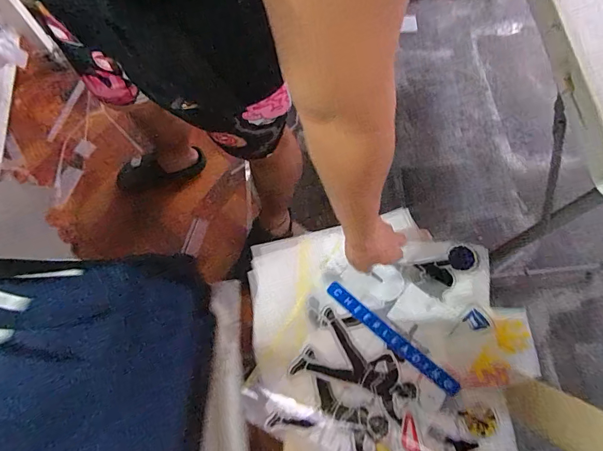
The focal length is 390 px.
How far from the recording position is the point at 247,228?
1225 millimetres

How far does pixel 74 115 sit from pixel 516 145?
1560 millimetres

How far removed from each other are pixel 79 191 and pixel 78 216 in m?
0.099

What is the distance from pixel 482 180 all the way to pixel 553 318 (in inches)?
19.14

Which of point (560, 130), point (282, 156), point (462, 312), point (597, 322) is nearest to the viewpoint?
point (560, 130)

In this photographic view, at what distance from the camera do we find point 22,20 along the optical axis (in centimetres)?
121.4

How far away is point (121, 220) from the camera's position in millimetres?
1217

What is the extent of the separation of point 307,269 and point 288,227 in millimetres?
489

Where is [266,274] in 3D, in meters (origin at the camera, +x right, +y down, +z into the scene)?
(-0.063, 0.087, 0.682)

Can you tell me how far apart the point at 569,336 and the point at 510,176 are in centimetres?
53.2

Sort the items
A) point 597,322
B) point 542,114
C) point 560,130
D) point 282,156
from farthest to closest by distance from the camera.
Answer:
point 542,114 → point 597,322 → point 282,156 → point 560,130

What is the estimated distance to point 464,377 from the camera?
0.646 m

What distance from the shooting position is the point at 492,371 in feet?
2.088

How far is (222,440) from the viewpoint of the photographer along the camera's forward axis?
0.330 m

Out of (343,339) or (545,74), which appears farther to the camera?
(545,74)

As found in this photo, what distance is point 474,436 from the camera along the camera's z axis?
611 millimetres

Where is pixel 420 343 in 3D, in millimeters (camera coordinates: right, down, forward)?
(208, 206, 674)

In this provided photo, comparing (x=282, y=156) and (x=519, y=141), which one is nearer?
(x=282, y=156)

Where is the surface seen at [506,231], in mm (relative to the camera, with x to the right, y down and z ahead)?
(662, 21, 1244)

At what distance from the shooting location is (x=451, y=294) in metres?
0.694

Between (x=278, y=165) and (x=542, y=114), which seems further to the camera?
(x=542, y=114)

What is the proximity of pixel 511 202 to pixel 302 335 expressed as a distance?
3.151 feet

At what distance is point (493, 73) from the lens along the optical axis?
1.502 metres
